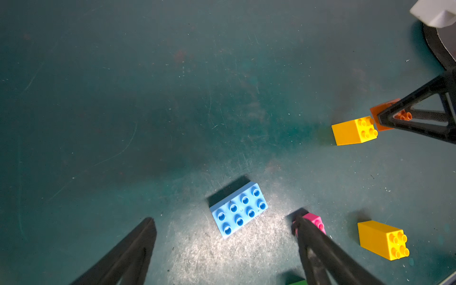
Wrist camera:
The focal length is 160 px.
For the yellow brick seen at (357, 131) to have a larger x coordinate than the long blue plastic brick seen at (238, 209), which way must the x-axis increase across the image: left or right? right
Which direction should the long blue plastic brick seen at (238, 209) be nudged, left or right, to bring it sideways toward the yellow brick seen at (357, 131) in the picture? right
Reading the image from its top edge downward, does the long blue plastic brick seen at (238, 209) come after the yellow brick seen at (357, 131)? yes
